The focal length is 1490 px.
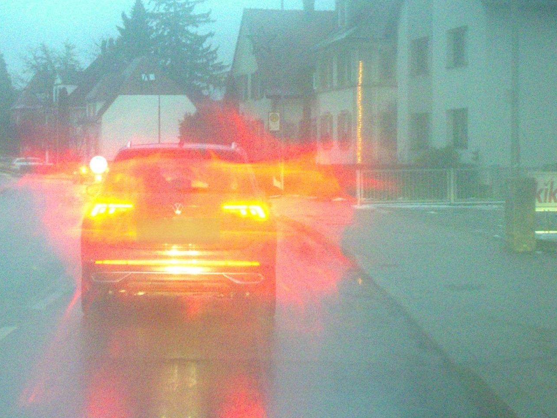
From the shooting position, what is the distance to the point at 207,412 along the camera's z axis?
42.3ft

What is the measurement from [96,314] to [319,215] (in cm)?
212

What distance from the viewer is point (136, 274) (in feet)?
41.9

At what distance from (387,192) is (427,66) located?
10.3m

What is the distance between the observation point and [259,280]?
12.8m

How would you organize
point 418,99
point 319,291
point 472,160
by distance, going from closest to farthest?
point 319,291, point 472,160, point 418,99

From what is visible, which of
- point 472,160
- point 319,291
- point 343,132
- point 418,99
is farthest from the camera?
point 343,132

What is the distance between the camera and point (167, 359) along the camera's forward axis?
1285 centimetres

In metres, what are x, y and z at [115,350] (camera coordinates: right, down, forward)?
(-1.40, 1.20, 12.74)

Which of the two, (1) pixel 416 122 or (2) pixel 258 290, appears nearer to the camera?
(2) pixel 258 290

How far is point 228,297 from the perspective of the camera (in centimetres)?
1284

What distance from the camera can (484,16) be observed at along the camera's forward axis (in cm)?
5023

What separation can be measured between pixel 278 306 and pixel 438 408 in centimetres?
390

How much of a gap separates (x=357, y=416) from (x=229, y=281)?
13.6ft

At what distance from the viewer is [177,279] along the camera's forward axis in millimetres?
12754

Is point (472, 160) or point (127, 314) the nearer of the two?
point (127, 314)

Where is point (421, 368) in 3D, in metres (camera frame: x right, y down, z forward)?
(1.02, 1.13, 10.68)

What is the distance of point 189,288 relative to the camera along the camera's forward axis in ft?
41.9

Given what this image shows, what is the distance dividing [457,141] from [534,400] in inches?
1767

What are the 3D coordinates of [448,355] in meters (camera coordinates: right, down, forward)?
(1.31, 1.11, 11.53)

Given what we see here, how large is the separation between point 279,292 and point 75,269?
178 cm

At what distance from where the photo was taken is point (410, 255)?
856 inches

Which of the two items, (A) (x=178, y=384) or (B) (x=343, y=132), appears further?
(B) (x=343, y=132)
